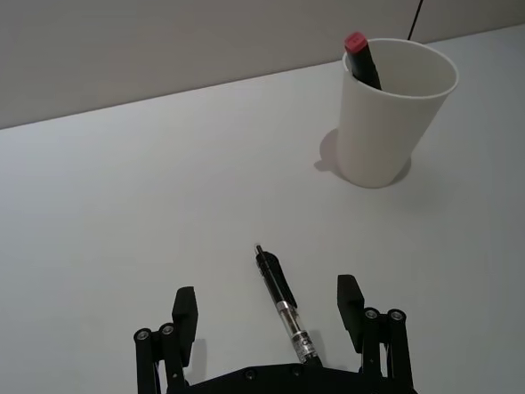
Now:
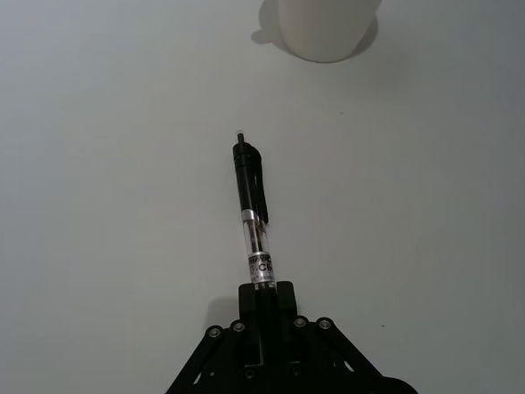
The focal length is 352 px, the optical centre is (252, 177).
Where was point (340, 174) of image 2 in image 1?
[384, 276]
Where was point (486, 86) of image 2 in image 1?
[499, 213]
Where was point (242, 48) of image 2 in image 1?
[308, 173]
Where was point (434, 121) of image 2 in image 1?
[458, 238]
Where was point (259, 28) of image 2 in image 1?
[320, 158]
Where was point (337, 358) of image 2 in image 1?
on the gripper
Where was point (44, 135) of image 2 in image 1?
[167, 229]
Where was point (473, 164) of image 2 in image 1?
[492, 276]
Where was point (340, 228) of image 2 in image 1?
hidden
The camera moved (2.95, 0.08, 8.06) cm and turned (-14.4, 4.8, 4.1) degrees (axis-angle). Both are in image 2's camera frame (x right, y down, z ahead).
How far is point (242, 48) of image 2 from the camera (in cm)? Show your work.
In image 1: (308, 173)
Lens distortion: small
Without the rotation = (308, 173) rotated by (14.4, -4.8, -4.1) degrees = (276, 80)
Shift in x = 276 - 242 = 34 px
Pixels from centre = 276 - 252 = 24 px
Depth = (focal length × move right - pixels from centre × move ahead) / shift = (352 × 2.95 - 24 × 8.06) / 34 = (1038.4 - 193.44) / 34 = 844.96 / 34 = 24.9 cm
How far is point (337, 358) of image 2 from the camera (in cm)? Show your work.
In image 1: it moves with the camera, so can't triangulate
Depth by eye ≈ 13.0 cm
